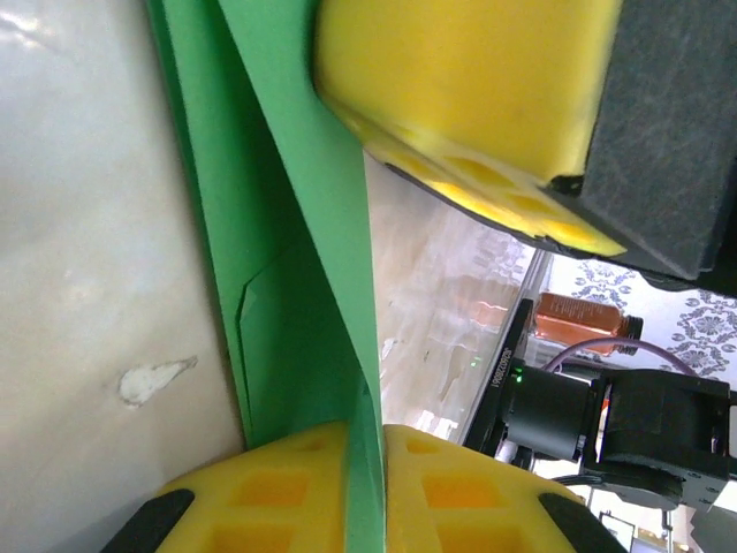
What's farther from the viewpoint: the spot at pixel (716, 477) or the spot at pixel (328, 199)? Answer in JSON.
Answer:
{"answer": "spot at pixel (716, 477)"}
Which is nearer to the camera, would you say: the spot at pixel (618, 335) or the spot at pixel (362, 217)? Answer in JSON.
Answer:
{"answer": "spot at pixel (362, 217)"}
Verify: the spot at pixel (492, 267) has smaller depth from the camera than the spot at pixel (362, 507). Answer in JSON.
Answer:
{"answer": false}
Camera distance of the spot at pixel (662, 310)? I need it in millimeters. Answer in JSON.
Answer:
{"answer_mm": 595}
